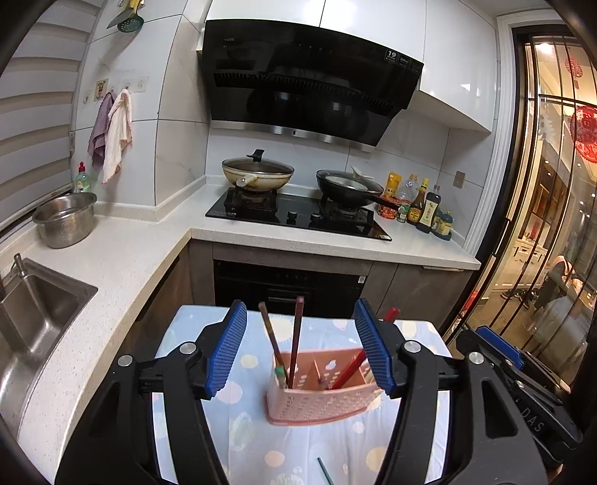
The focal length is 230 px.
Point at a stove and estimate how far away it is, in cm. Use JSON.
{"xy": [264, 207], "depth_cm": 95.4}
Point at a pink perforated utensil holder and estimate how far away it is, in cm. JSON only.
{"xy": [297, 406], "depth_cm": 25.0}
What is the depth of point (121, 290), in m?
0.388
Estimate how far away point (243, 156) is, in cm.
117.4
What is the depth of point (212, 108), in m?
0.945
